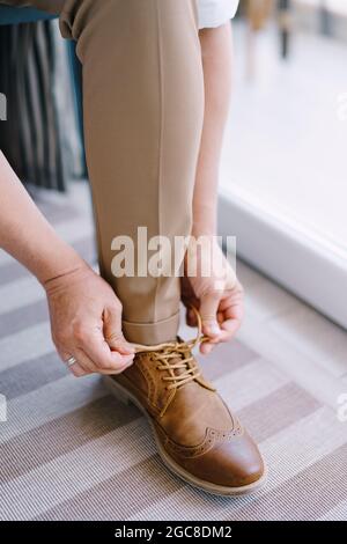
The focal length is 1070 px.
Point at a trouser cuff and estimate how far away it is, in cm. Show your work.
Location: (152, 331)
Endpoints: (124, 335), (177, 328)
Size in the image = sqrt((177 - 124)^2 + (335 - 328)^2) = 53 px
True size ≈ 6.9 cm
Depth = focal length * true size / size in the image = 1070 * 6.9 / 53 = 139.3 cm
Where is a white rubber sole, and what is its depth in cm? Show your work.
Location: (172, 462)
Endpoints: (104, 382), (248, 494)
Size in the image = sqrt((248 - 104)^2 + (494 - 382)^2) = 182 px
True size ≈ 23.0 cm
Depth = focal length * true size / size in the image = 1070 * 23.0 / 182 = 135.2 cm
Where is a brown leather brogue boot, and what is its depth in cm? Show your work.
Location: (190, 420)
Endpoints: (138, 346), (248, 492)
Size in the image = sqrt((248 - 138)^2 + (492 - 346)^2) = 183 px
True size ≈ 23.0 cm
Depth = focal length * true size / size in the image = 1070 * 23.0 / 183 = 134.5 cm
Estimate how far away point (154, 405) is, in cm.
137.7
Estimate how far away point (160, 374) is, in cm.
137.2
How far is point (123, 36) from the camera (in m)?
1.21
